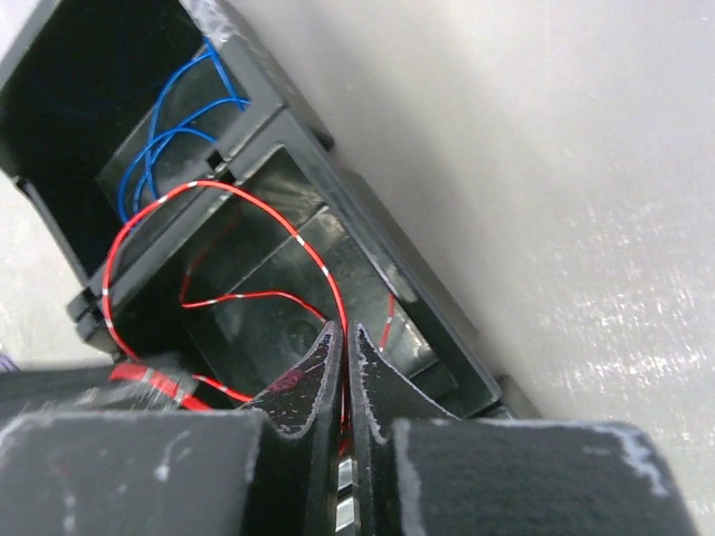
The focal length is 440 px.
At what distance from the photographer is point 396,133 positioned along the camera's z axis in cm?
22.0

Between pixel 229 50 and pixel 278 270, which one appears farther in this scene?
pixel 278 270

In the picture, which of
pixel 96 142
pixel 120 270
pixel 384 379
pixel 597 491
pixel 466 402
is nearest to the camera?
pixel 597 491

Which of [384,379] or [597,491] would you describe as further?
[384,379]

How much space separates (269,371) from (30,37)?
0.647ft

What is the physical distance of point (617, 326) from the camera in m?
0.190

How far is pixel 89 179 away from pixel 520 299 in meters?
0.277

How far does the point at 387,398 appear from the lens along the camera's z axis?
0.277 feet

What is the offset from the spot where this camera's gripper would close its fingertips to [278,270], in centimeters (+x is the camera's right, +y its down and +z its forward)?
(-4.0, -2.1, 9.6)

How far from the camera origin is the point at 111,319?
188 mm

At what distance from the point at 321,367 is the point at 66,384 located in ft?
0.366

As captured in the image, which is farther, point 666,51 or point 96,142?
point 96,142

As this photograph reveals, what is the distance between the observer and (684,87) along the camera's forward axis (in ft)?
0.577

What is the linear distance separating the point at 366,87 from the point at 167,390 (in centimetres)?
17.0

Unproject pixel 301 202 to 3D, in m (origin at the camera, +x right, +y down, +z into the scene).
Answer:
(-0.027, -0.033, 0.209)

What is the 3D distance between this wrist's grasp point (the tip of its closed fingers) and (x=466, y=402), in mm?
45

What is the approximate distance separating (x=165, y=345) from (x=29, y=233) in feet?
0.530

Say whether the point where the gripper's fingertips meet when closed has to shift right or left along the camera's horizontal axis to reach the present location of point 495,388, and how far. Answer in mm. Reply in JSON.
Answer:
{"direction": "right", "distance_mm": 47}

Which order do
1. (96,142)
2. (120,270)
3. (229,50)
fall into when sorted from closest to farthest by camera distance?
(229,50), (120,270), (96,142)

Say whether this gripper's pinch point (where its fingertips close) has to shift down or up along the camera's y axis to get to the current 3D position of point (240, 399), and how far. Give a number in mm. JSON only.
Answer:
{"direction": "down", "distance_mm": 55}

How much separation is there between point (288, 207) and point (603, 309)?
0.149m

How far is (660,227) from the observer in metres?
0.182

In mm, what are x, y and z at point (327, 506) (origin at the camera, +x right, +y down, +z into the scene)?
(-4, 34, 63)

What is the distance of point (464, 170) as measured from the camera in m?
0.209

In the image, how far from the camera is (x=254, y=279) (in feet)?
0.821

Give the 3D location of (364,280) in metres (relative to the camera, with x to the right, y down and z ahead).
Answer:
(0.004, 0.005, 0.227)

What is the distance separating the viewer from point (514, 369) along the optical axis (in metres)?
0.206
